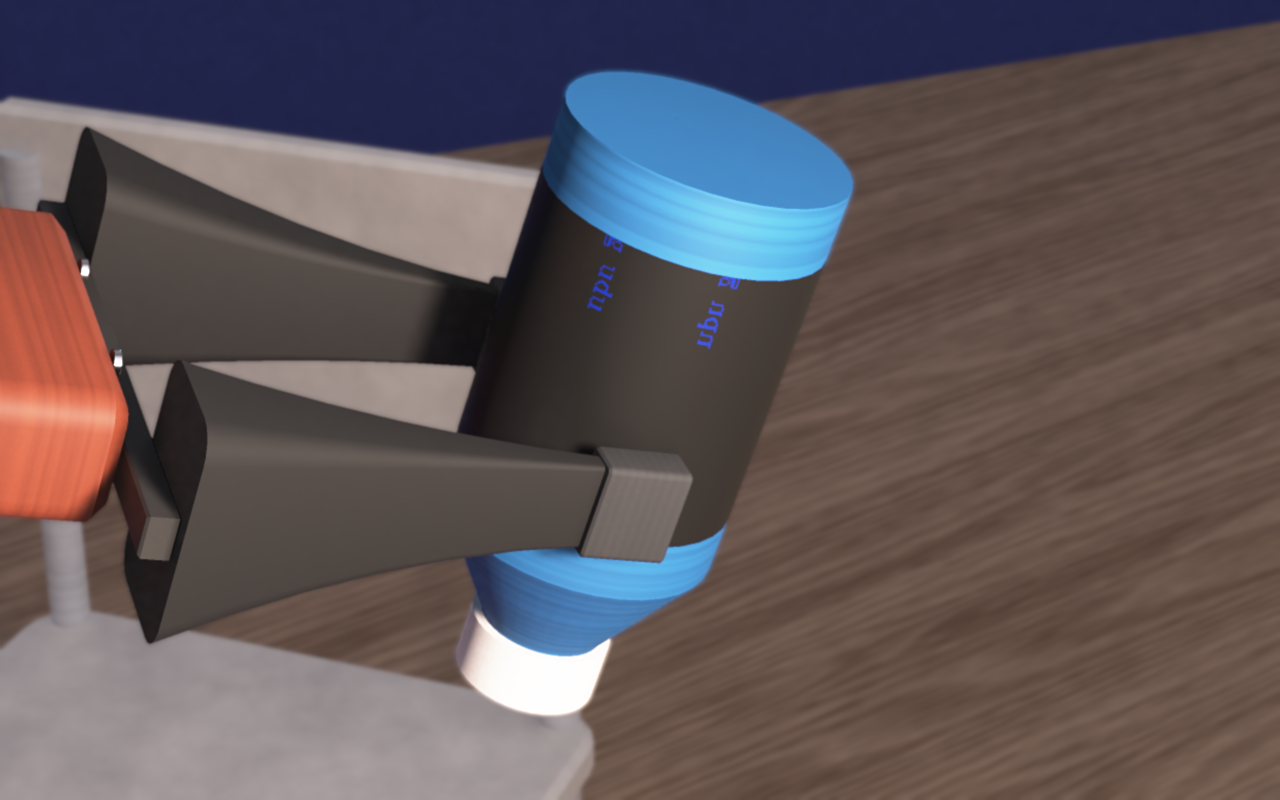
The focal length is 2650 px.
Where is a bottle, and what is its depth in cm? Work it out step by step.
Location: (640, 346)
Endpoints: (519, 709), (725, 93)
Span in the image = √((725 − 519)² + (709 − 93)²) = 650 px
True span ≈ 13.2 cm
Depth = focal length × true span ÷ span in the image = 2650 × 13.2 ÷ 650 = 53.8 cm
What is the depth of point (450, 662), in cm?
272.8
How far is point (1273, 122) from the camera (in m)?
4.173
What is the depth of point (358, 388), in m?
1.739
